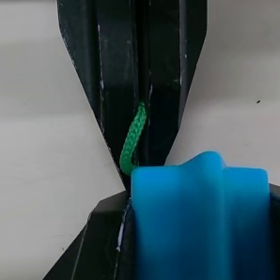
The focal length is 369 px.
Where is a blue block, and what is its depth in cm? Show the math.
Location: (202, 224)
Opposite edges: (136, 228), (270, 220)
Span in pixels = sqrt((270 - 136)^2 + (228 - 220)^2) = 134 px
Real span: about 2.9 cm
Depth = focal length * real span / span in pixels = 369 * 2.9 / 134 = 8.0 cm
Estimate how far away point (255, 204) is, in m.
0.080
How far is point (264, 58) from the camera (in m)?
0.115
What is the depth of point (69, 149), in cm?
10.4
